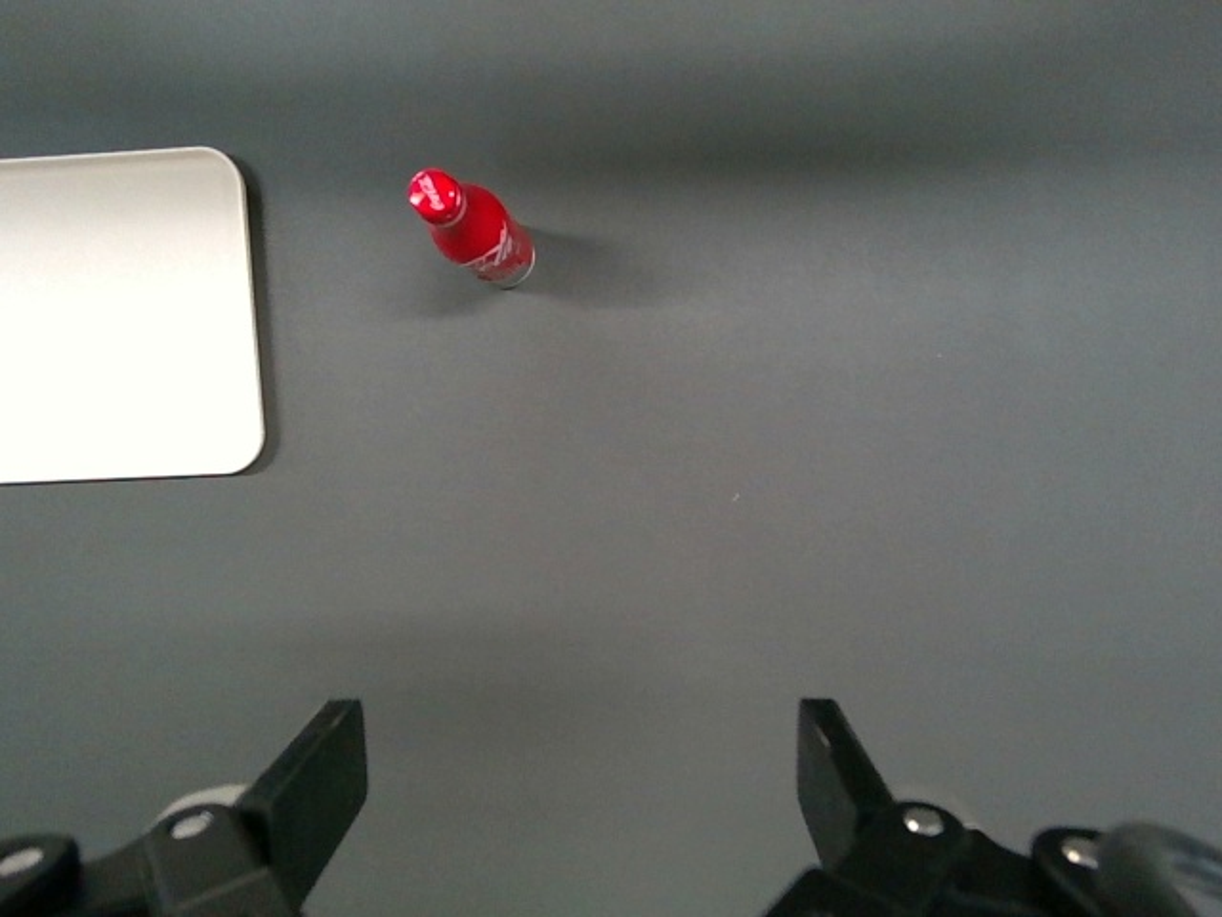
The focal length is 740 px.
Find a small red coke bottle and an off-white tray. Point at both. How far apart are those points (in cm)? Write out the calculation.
Small red coke bottle: pixel (474, 224), depth ≈ 44.1 cm
Off-white tray: pixel (115, 314), depth ≈ 60.5 cm
Difference in the image plane ≈ 33.2 cm
Depth difference = 60.5 − 44.1 = 16.4 cm
Distance = √(difference in the image plane² + depth difference²) = √(33.2² + 16.4²) = 37.0 cm
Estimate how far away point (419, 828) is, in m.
0.621
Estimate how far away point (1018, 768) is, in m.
0.596
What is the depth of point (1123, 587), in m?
0.583
